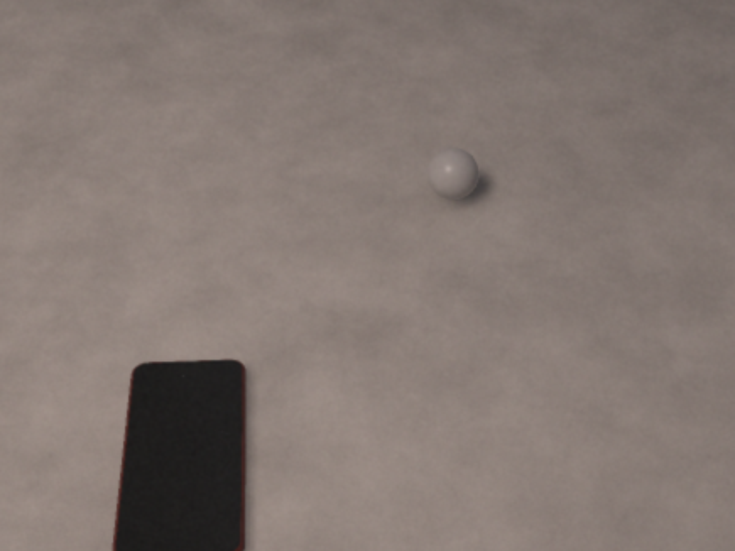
Report the depth value at the phone at pixel (183, 465). Give it in inches. Just the number. Answer: 25.3
Need to know if the spot at (477, 81) is further from the camera than the spot at (196, 440). Answer: yep
How far away from the viewer does the spot at (239, 409) sit in inches? Just the number. Answer: 26.6
The spot at (223, 430) is how far from the camera in inches? Just the number. Answer: 26.1
When you look at this photo, can you tell me which of the two, the spot at (524, 27) or the spot at (176, 462), is positioned farther away from the camera that took it? Answer: spot at (524, 27)
